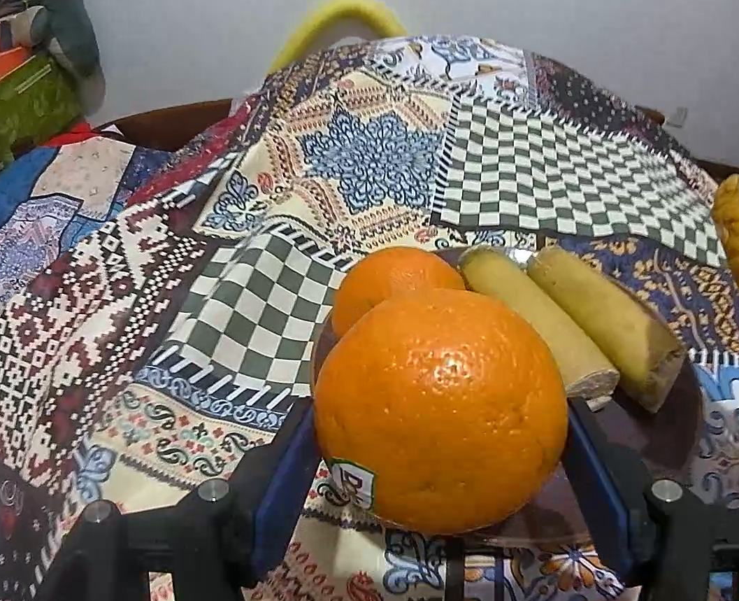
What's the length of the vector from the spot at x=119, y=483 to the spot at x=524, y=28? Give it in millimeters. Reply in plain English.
In the real scene, the spot at x=119, y=483 and the spot at x=524, y=28 are separated by 1441 mm, point to point.
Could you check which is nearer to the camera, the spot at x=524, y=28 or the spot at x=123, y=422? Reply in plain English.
Of the spot at x=524, y=28 and the spot at x=123, y=422, the one in front from the camera's view is the spot at x=123, y=422.
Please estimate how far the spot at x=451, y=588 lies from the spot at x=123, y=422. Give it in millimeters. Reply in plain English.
The direct distance between the spot at x=451, y=588 and the spot at x=123, y=422 works out to 151 mm.
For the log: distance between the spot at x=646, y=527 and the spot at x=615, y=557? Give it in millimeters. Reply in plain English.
The spot at x=615, y=557 lies at a distance from the spot at x=646, y=527 of about 8 mm.
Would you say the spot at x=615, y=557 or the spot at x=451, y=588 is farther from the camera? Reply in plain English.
Of the spot at x=615, y=557 and the spot at x=451, y=588, the more distant from the viewpoint is the spot at x=451, y=588.
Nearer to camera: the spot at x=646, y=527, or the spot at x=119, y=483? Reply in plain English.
The spot at x=646, y=527 and the spot at x=119, y=483 differ in depth, and the closer of them is the spot at x=646, y=527.
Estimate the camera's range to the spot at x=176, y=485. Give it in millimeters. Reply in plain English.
The depth at the spot at x=176, y=485 is 158 mm.
